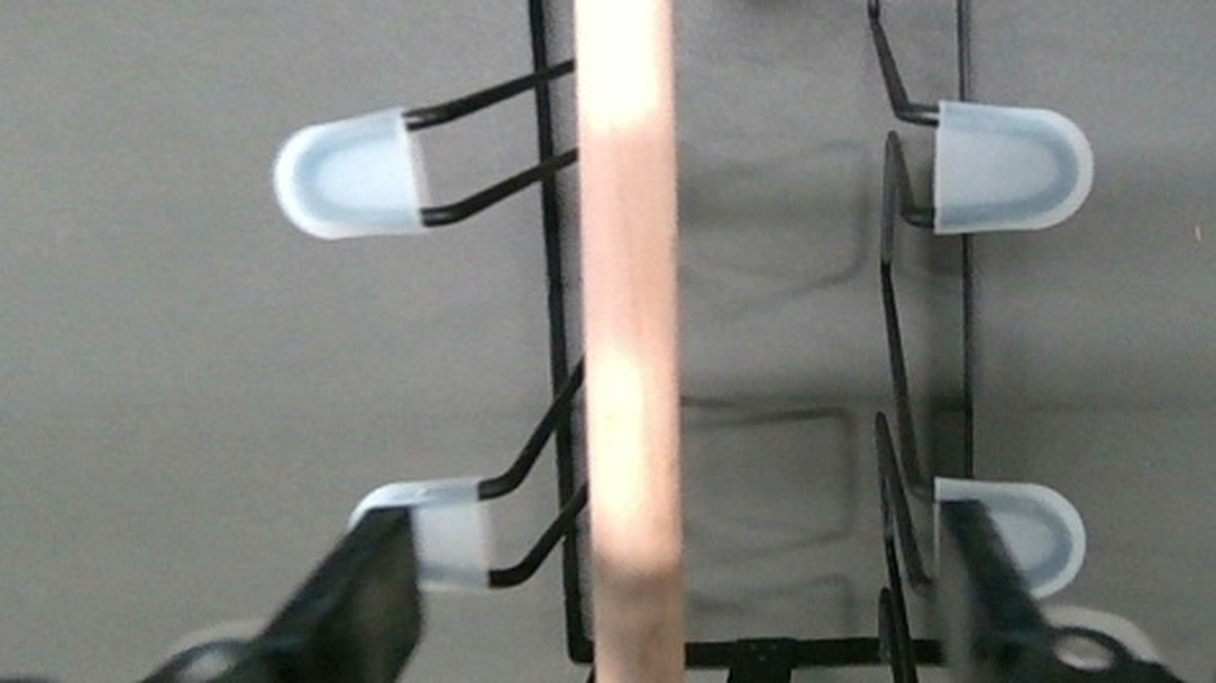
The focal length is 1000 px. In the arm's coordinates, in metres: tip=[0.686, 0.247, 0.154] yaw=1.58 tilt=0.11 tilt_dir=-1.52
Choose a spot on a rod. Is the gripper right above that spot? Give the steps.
Rod: at (628, 244)
Going straight down, the gripper lands at: (680, 577)
Offset right in the picture ≈ 0.000 m
Offset up in the picture ≈ 0.059 m
Picture right, in the arm's axes = (cos(yaw), sin(yaw)) = (cos(1.58), sin(1.58)) = (-0.009, 1.000)
Picture up, in the arm's axes = (-sin(yaw), cos(yaw)) = (-1.000, -0.009)
Move = offset right × picture right + offset up × picture up = 0.000 × (-0.009, 1.000) + 0.059 × (-1.000, -0.009) = (-0.059, -0.001) m
Goal = tip + move = (0.686, 0.247) + (-0.059, -0.001) = (0.627, 0.246) m
Length of the move = √((-0.059)² + (-0.001)²) = 0.059 m
Lined up (within 0.02 m)? 0.059 ≥ 0.02, so no
